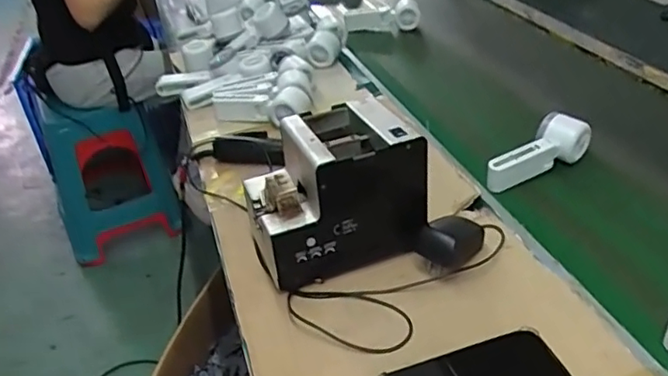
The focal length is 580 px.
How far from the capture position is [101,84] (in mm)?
2173

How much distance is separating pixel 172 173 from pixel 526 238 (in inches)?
76.47

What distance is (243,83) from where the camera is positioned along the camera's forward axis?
3.763ft

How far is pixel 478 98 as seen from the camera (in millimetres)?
1402

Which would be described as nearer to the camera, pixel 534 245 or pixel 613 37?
pixel 534 245

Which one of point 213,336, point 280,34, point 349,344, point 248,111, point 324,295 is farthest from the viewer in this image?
point 280,34

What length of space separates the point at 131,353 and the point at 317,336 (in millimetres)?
1418

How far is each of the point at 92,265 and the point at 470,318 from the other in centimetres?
196.7

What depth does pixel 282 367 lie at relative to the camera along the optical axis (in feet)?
1.825

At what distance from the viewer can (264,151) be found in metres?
0.917

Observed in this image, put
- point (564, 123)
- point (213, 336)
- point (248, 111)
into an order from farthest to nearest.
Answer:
point (213, 336), point (248, 111), point (564, 123)

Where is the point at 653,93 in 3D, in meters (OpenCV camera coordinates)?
(0.565, -0.167, 1.034)

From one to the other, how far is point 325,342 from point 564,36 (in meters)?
1.025

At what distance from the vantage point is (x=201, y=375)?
3.714 feet

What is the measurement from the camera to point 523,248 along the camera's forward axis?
2.196 feet

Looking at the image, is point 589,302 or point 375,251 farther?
point 375,251

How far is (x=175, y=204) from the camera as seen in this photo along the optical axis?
7.843 feet

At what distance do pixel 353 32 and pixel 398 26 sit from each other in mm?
119

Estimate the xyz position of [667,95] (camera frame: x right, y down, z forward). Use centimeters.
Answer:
(57.6, -15.9, 101.0)

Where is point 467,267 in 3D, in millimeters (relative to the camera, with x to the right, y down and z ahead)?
(149, 89, 655)

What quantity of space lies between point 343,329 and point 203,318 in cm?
66.2

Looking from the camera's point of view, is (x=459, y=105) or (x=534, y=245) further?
(x=459, y=105)

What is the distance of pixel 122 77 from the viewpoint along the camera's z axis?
83.81 inches
